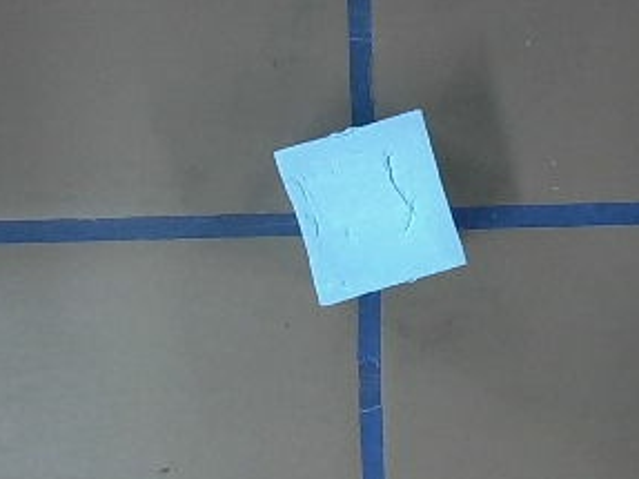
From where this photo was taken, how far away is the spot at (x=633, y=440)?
455 mm
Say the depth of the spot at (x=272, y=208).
449 mm
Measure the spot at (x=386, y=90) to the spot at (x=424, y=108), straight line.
18 mm
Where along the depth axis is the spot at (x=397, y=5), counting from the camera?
439 mm
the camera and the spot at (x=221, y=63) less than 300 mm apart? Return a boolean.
False
